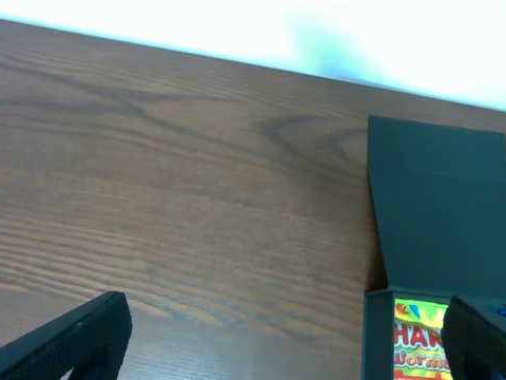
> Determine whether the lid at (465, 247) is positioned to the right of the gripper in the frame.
Yes
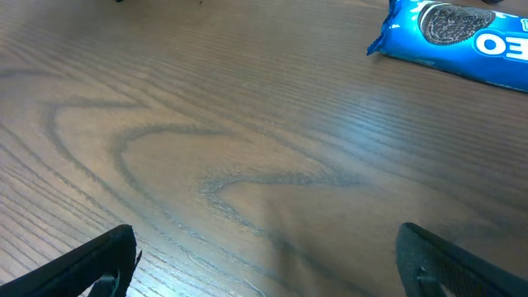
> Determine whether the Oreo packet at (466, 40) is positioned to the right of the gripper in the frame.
Yes
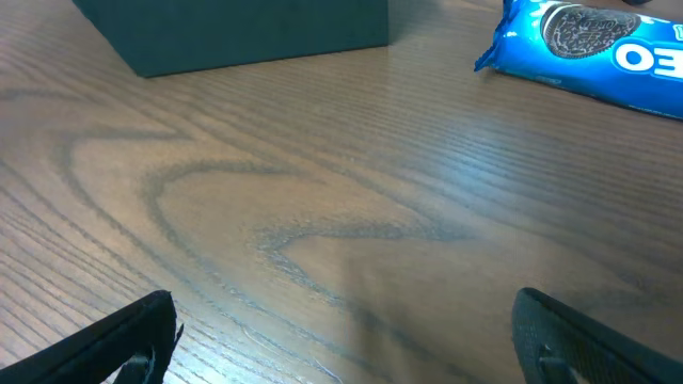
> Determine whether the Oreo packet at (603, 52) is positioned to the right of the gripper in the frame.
Yes
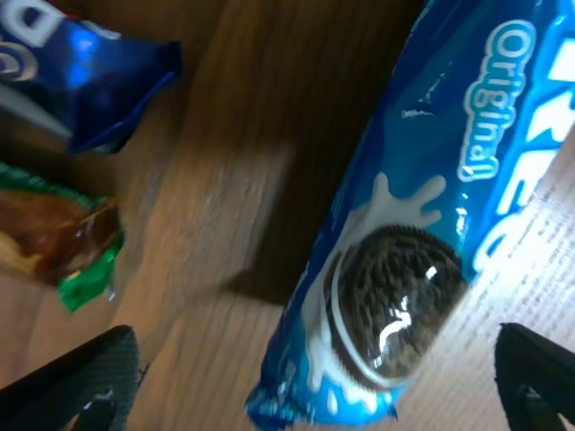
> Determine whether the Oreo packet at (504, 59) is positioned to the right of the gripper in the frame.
Yes
